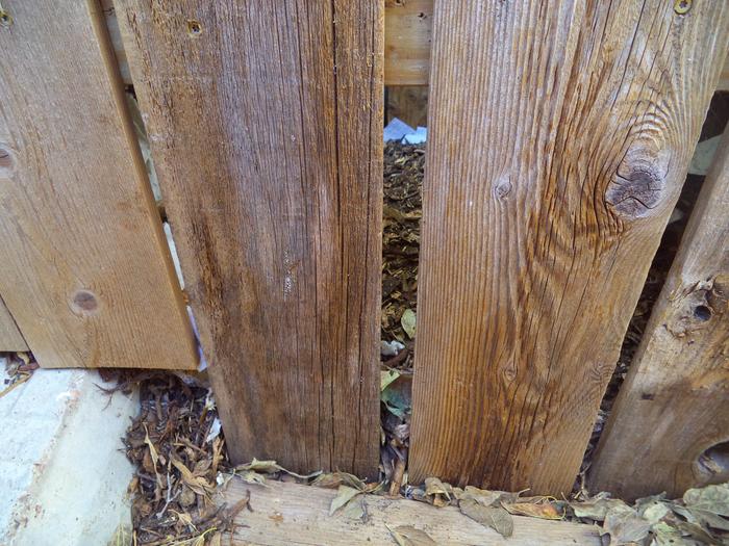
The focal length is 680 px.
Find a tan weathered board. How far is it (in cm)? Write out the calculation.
Pixel: (383, 513)
Endpoints: (221, 500), (599, 538)
Apparent size = sqrt((599 - 221)^2 + (538 - 500)^2) = 380 px
Real size ≈ 30.1 cm
Depth = focal length * real size / apparent size = 680 * 30.1 / 380 = 53.9 cm
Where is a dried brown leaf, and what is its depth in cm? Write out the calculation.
Pixel: (534, 510)
Endpoints: (502, 504), (562, 514)
Apparent size = sqrt((562 - 502)^2 + (514 - 504)^2) = 61 px
Real size ≈ 5.0 cm
Depth = focal length * real size / apparent size = 680 * 5.0 / 61 = 55.7 cm
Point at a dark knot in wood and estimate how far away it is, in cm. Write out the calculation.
Pixel: (637, 185)
Endpoints: (621, 216), (654, 155)
Apparent size = sqrt((654 - 621)^2 + (216 - 155)^2) = 69 px
Real size ≈ 4.2 cm
Depth = focal length * real size / apparent size = 680 * 4.2 / 69 = 41.4 cm
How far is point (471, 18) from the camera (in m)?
0.38
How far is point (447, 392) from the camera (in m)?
0.51
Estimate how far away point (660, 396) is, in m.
0.50
